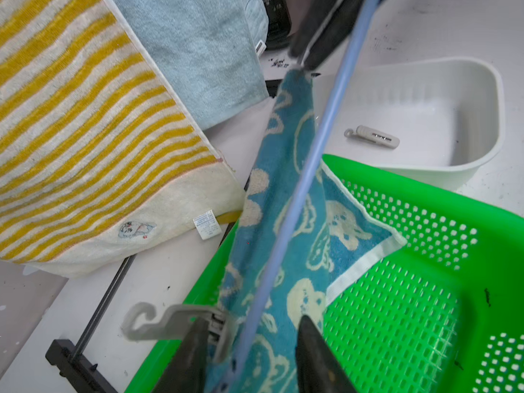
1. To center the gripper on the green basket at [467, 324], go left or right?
Right
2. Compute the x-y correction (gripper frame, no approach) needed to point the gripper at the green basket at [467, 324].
Right 8.2 inches and down 5.1 inches
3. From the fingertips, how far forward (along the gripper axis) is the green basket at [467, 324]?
Around 3.6 inches
